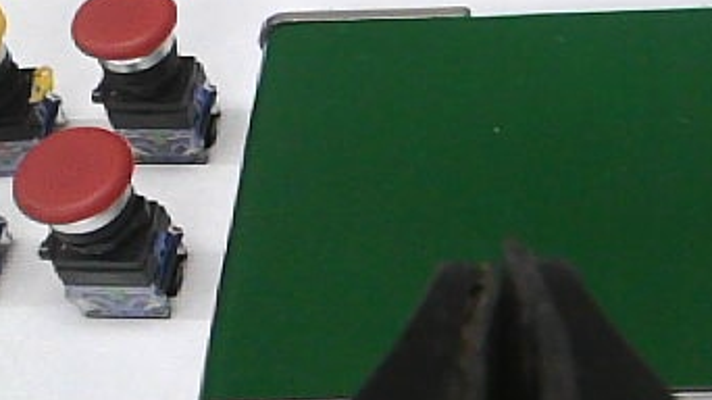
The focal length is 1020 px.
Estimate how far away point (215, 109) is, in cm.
44.1
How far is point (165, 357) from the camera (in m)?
0.372
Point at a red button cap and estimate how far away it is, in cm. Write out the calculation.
Pixel: (125, 23)
Opposite edges: (73, 21), (175, 21)
Apparent size = 175 - 73 = 102 px
Physical size ≈ 3.7 cm
Depth = focal length · physical size / apparent size = 1020 · 3.7 / 102 = 37.0 cm
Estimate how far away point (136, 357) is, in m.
0.372
